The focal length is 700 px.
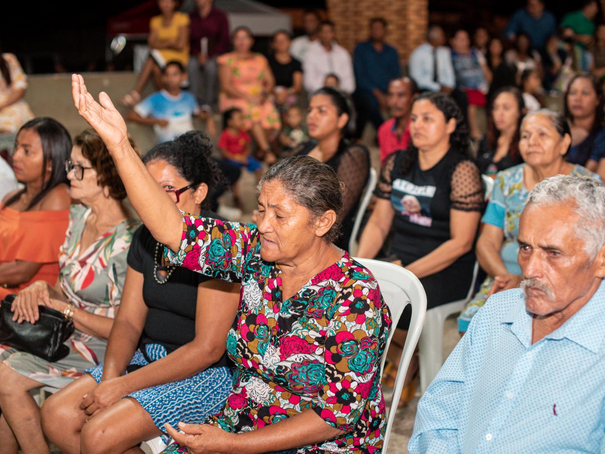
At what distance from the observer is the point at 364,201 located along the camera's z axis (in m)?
3.68

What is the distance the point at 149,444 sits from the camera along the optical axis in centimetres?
214

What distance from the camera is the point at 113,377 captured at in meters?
2.31

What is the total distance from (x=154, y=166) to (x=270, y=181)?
0.61m

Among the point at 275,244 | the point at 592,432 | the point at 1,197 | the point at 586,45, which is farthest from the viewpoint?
the point at 586,45

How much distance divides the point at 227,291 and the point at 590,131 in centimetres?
290

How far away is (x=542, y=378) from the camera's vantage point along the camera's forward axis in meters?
1.54

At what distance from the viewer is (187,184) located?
92.6 inches

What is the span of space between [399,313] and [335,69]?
5965 millimetres

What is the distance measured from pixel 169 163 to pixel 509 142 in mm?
2922

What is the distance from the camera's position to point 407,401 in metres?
3.14

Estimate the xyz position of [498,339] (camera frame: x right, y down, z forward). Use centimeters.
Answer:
(47, 27, 167)

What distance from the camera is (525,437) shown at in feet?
5.03

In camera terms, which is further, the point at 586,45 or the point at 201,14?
the point at 586,45

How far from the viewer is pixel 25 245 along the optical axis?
3066 mm

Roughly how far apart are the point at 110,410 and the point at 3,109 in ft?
14.4

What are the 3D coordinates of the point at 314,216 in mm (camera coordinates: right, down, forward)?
(32, -29, 1878)

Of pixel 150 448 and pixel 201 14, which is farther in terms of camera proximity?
pixel 201 14

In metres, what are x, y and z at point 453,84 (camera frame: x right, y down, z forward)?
(1.71, -1.62, 7.93)

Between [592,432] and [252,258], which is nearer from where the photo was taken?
[592,432]

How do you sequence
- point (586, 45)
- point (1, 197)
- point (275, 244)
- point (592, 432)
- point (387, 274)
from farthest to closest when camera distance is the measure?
point (586, 45), point (1, 197), point (387, 274), point (275, 244), point (592, 432)

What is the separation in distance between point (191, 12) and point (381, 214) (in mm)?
4763

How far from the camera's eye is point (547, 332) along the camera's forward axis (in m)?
1.63
